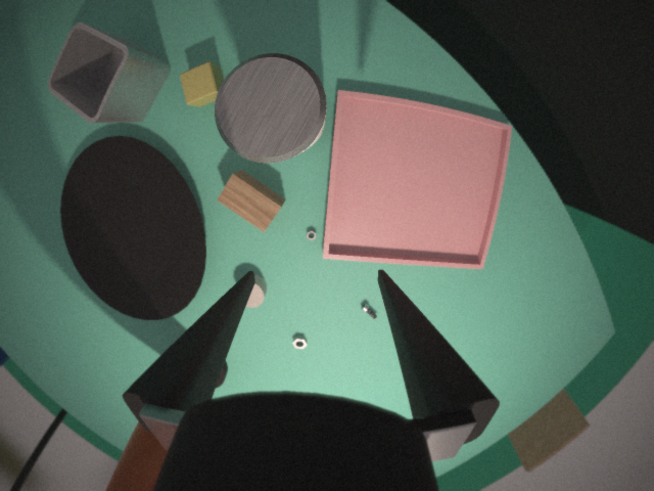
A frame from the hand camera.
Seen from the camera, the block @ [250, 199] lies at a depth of 26.2 cm.
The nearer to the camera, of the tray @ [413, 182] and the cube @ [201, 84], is the cube.
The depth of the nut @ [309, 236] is 30.7 cm.
